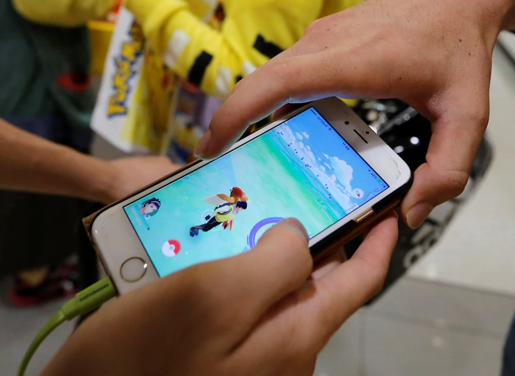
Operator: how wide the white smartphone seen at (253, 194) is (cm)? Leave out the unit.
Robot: 6.1
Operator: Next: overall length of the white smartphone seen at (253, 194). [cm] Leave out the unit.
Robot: 13.8
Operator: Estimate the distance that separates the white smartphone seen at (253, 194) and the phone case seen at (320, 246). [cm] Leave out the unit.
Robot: 3.9
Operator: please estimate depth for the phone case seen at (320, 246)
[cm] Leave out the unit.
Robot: 19.7
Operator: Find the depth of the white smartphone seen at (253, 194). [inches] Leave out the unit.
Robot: 8.4
